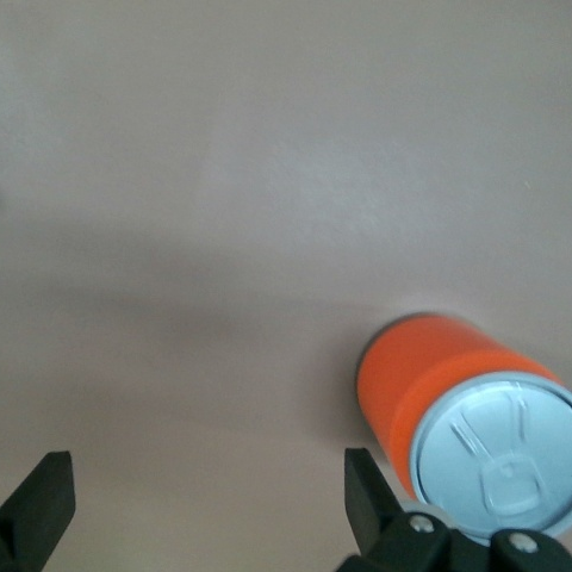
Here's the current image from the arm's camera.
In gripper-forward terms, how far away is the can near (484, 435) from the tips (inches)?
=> About 9.2 inches along the axis.
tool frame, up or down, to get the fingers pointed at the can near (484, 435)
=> Move the gripper down.
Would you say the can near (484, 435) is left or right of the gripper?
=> The can near (484, 435)? right.
